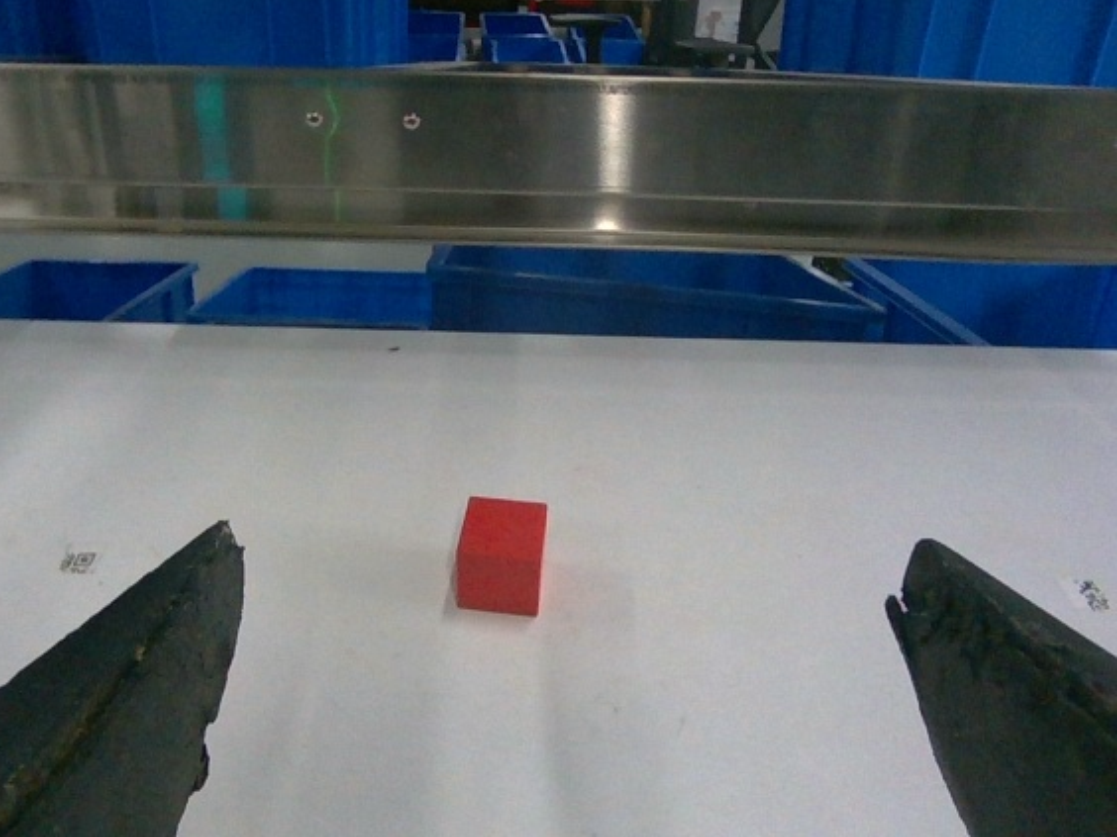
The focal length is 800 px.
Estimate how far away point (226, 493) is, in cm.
40.6
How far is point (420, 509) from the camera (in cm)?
39.6
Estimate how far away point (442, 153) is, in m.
0.46
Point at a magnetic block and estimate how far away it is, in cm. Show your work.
Pixel: (502, 555)
Edge pixels: (494, 612), (505, 499)
Size in the image = √((505 - 494)² + (612 - 499)²) = 114 px
Real size ≈ 4.8 cm
Distance from the camera = focal length × real size / size in the image = 800 × 4.8 / 114 = 33.7 cm
